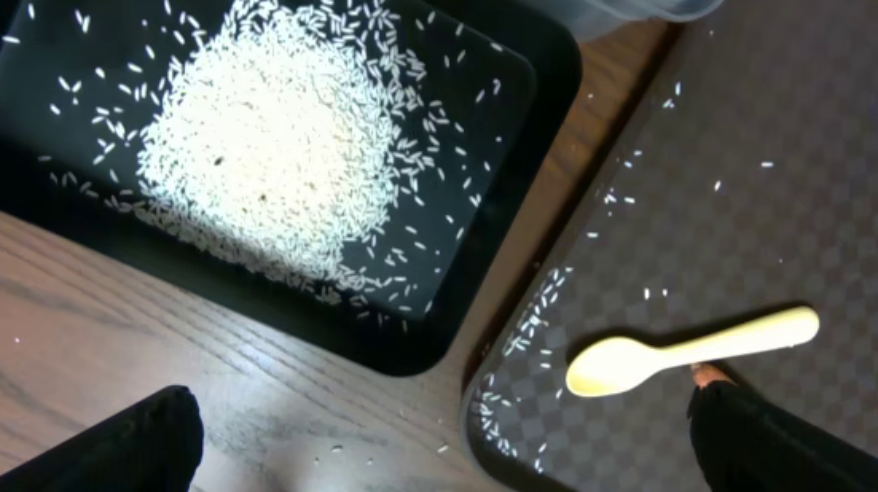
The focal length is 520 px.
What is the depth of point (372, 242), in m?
0.279
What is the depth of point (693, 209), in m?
0.296
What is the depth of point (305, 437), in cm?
29.2
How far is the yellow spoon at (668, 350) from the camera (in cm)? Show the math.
Physical size ≈ 15.2 cm
Edge pixels: (566, 378), (813, 312)
Size in the image = √((813 − 566)² + (378 − 312)²) = 256 px
Distance = focal length × physical size / size in the image = 520 × 15.2 / 256 = 30.9 cm
